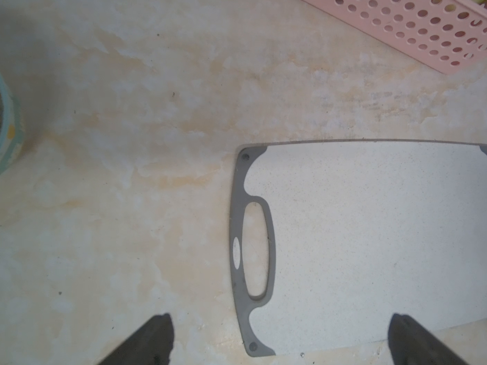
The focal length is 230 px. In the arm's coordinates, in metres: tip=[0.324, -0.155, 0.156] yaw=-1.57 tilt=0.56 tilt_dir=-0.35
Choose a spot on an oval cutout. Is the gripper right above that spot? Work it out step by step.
Oval cutout: at (255, 235)
Going straight down, the gripper lands at: (240, 246)
Error right in the image ~ 0.015 m
Error up in the image ~ 0.008 m
Image right, in the arm's axes = (cos(yaw), sin(yaw)) = (cos(-1.57), sin(-1.57)) = (0.001, -1.000)
Image up, in the arm's axes = (-sin(yaw), cos(yaw)) = (1.000, 0.001)
Move = error right * image right + error up * image up = 0.015 * (0.001, -1.000) + 0.008 * (1.000, 0.001) = (0.008, -0.015) m
Target = tip + move = (0.324, -0.155) + (0.008, -0.015) = (0.332, -0.170) m
Distance to move = sqrt(0.008**2 + (-0.015)**2) = 0.017 m
Lined up (within 0.02 m)? 0.017 < 0.02, so yes
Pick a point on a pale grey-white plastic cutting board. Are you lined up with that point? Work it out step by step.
Pale grey-white plastic cutting board: at (387, 217)
Going straight down, the gripper lands at: (240, 246)
Error right in the image ~ 0.164 m
Error up in the image ~ 0.023 m
Image right, in the arm's axes = (cos(yaw), sin(yaw)) = (cos(-1.57), sin(-1.57)) = (0.001, -1.000)
Image up, in the arm's axes = (-sin(yaw), cos(yaw)) = (1.000, 0.001)
Move = error right * image right + error up * image up = 0.164 * (0.001, -1.000) + 0.023 * (1.000, 0.001) = (0.023, -0.164) m
Target = tip + move = (0.324, -0.155) + (0.023, -0.164) = (0.347, -0.319) m
Distance to move = sqrt(0.023**2 + (-0.164)**2) = 0.166 m
Lined up (within 0.02 m)? 0.166 >= 0.02, so no
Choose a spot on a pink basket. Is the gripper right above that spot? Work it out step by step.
Pink basket: at (399, 4)
Going straight down, the gripper lands at: (240, 246)
Error right in the image ~ 0.139 m
Error up in the image ~ 0.209 m
Image right, in the arm's axes = (cos(yaw), sin(yaw)) = (cos(-1.57), sin(-1.57)) = (0.001, -1.000)
Image up, in the arm's axes = (-sin(yaw), cos(yaw)) = (1.000, 0.001)
Move = error right * image right + error up * image up = 0.139 * (0.001, -1.000) + 0.209 * (1.000, 0.001) = (0.209, -0.139) m
Target = tip + move = (0.324, -0.155) + (0.209, -0.139) = (0.533, -0.294) m
Distance to move = sqrt(0.209**2 + (-0.139)**2) = 0.251 m
Lined up (within 0.02 m)? 0.251 >= 0.02, so no
